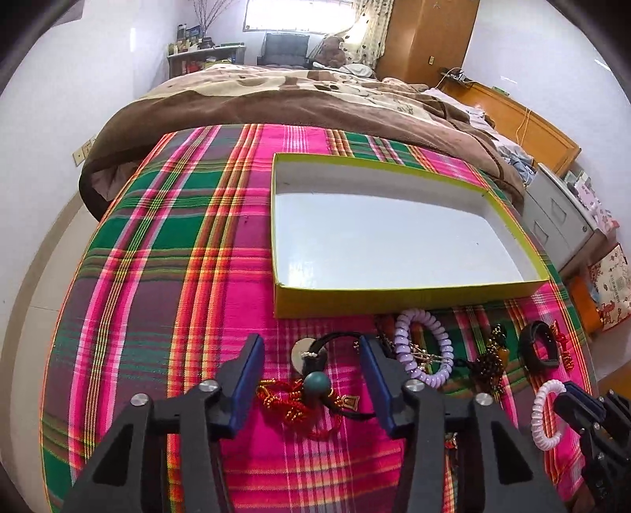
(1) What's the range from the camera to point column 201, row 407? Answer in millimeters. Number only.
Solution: 63
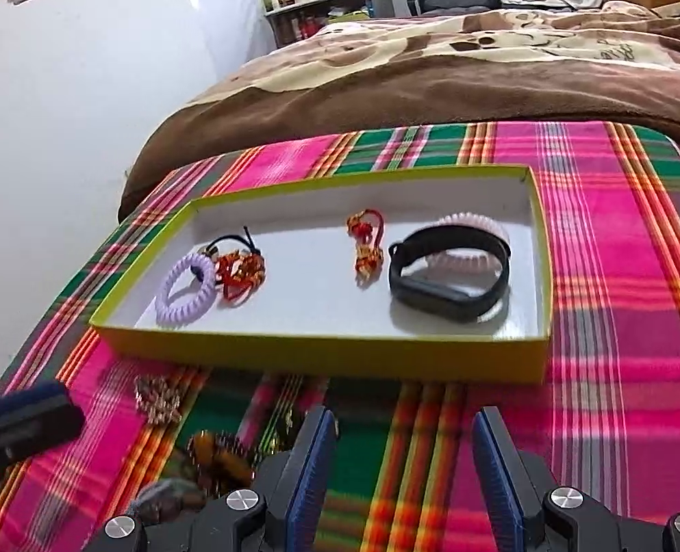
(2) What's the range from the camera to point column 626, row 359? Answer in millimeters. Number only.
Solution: 161
